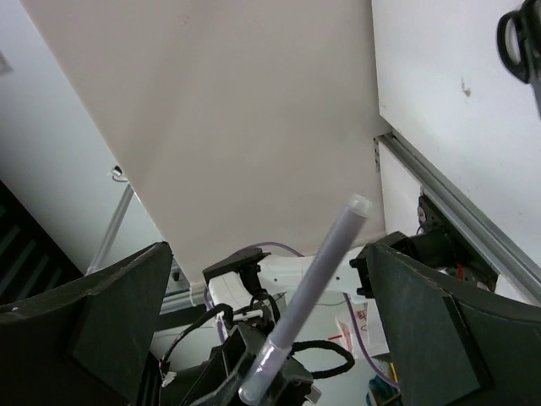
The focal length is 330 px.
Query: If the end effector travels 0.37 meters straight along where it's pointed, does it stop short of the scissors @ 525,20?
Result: No
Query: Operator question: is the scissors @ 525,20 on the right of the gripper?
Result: Yes
